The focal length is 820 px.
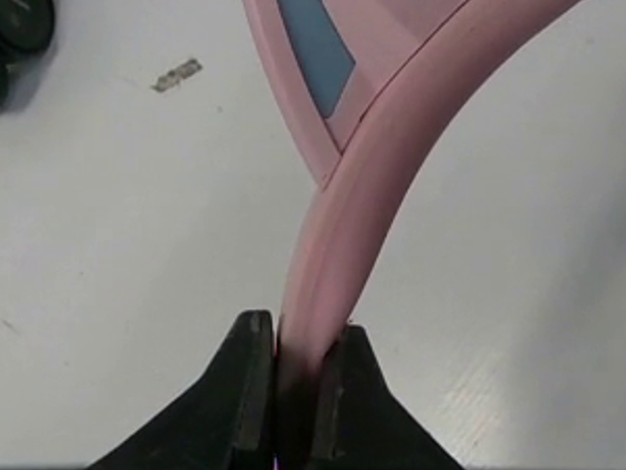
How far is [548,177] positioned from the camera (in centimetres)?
40.4

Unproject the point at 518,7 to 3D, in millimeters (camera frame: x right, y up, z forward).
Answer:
(31, 34, 120)

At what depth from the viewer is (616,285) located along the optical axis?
0.384 metres

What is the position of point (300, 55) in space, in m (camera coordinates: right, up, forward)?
(-0.002, 0.027, 0.125)

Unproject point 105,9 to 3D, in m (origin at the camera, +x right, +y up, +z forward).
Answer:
(-0.127, 0.138, 0.504)

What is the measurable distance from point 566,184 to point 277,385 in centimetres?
31.9

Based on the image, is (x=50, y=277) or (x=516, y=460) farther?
(x=50, y=277)

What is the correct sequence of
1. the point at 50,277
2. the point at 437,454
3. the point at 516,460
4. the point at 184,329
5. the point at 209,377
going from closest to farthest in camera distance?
the point at 437,454 → the point at 209,377 → the point at 516,460 → the point at 184,329 → the point at 50,277

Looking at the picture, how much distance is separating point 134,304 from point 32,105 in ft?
0.481

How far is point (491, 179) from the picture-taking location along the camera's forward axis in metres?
0.412

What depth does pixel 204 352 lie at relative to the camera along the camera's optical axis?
1.441 ft

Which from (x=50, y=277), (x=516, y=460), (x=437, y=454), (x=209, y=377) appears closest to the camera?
(x=437, y=454)

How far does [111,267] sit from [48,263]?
0.135ft

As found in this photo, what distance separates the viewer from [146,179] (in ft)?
1.545

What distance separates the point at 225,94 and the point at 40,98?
0.122 metres

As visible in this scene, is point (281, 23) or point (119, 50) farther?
point (119, 50)

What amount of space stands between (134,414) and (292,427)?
0.347 metres

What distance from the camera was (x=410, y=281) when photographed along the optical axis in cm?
41.4

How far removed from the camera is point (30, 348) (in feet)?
1.546

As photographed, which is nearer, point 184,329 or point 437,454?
point 437,454

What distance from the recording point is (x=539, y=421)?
1.254ft

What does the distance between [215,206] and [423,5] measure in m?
0.338

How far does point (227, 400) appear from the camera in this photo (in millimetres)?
102
